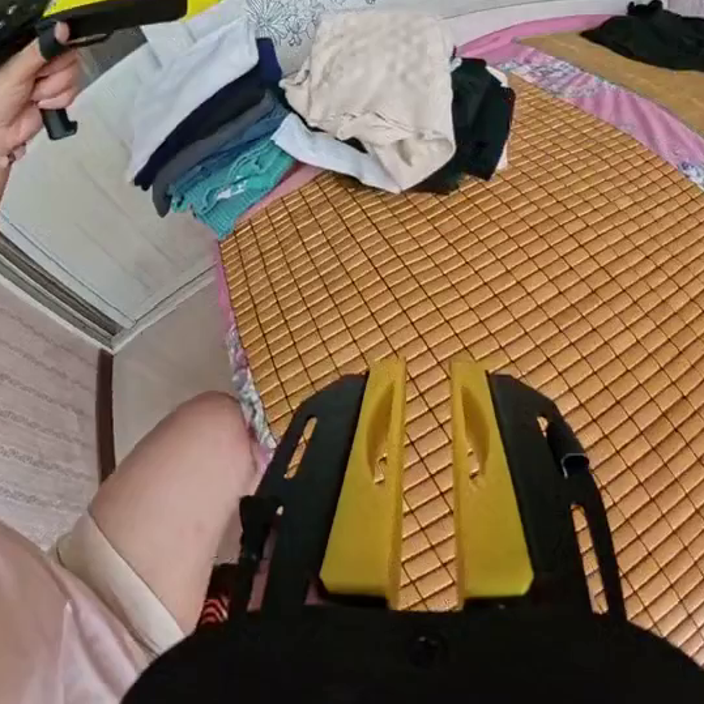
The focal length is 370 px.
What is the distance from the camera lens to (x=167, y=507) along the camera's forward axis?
46.8 centimetres

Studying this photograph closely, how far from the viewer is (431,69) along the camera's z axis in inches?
18.77

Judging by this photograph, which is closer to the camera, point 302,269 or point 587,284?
point 587,284

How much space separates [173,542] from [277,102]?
0.735 m

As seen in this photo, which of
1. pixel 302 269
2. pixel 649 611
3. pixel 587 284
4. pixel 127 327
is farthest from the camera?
pixel 127 327

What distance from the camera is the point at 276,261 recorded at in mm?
706

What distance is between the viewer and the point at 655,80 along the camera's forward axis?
65.3cm

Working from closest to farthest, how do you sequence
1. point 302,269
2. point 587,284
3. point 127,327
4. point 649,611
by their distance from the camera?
point 649,611 → point 587,284 → point 302,269 → point 127,327

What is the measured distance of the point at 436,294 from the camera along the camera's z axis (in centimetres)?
55.1

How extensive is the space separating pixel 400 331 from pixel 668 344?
0.398m

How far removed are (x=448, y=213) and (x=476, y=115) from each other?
183mm

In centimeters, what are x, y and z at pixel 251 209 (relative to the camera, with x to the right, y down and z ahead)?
(-23.4, -31.4, 79.4)

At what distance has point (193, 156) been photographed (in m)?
0.650

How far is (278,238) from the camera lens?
0.737 metres

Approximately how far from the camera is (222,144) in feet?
2.078

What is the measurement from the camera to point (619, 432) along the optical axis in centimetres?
37.1

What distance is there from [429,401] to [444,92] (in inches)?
18.54

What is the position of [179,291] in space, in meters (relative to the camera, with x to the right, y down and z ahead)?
(-0.818, -0.279, 1.664)

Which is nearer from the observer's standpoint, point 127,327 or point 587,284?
point 587,284

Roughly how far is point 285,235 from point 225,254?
0.150 meters

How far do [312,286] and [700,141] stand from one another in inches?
37.32

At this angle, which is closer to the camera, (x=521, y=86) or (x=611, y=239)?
(x=611, y=239)

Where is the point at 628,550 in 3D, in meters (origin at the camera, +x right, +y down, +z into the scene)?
(0.312, 0.236, 0.308)
